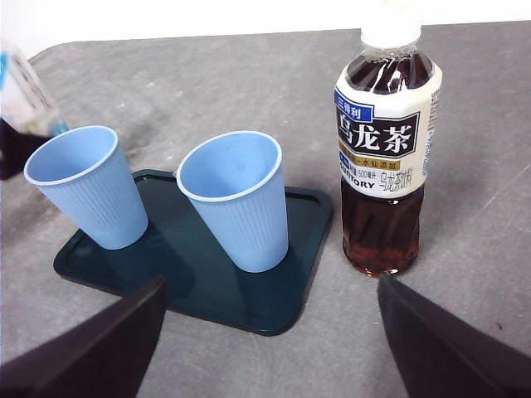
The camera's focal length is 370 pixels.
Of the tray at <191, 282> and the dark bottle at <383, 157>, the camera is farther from the tray.
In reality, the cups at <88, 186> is 7.4 centimetres wide.
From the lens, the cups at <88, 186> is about 31.9 centimetres away.
